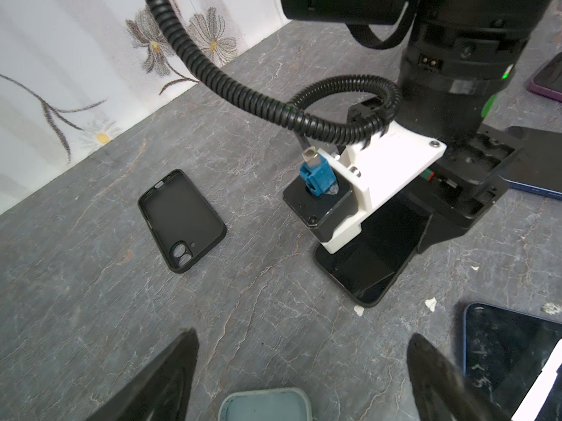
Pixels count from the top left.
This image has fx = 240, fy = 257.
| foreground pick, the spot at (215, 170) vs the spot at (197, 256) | The spot at (197, 256). |
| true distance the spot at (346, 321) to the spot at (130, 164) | 413 millimeters. |
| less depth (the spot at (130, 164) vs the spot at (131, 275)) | The spot at (131, 275). |
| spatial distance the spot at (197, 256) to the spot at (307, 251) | 126 millimeters. |
